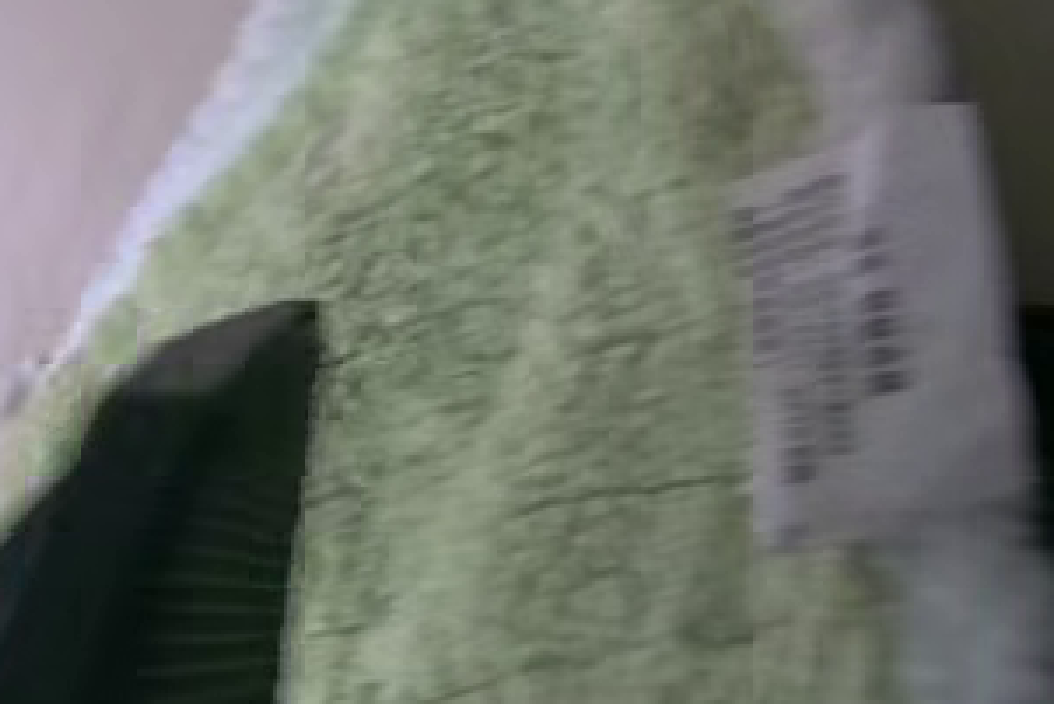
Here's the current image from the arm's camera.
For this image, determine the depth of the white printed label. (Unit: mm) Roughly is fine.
76 mm.
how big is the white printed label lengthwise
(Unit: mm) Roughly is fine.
23 mm.
